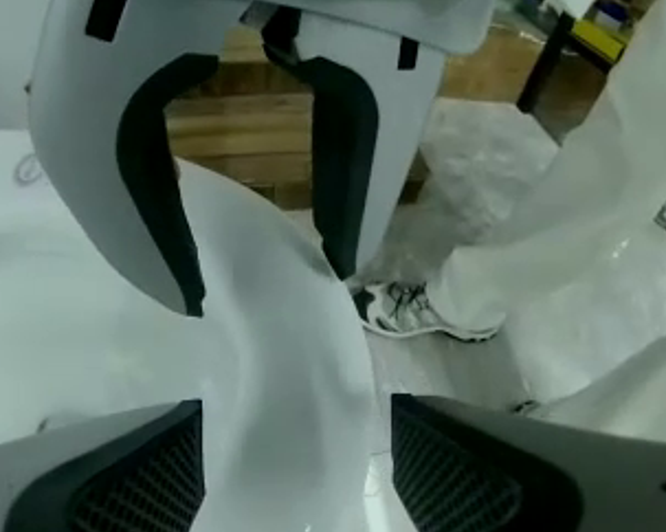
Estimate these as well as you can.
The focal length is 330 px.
<question>Does the spot at (429, 133) lie beyond 200 cm of the camera?</question>
<answer>No.</answer>
<question>Does the gap between the lens and the spot at (286, 165) exceed 30 cm?</question>
<answer>Yes.</answer>
<question>Work out whether the spot at (381, 256) or the spot at (405, 113) is the more distant one.</question>
<answer>The spot at (381, 256).</answer>
<question>The spot at (398, 1) — depth, in cm?</question>
<answer>Approximately 7.8 cm.</answer>
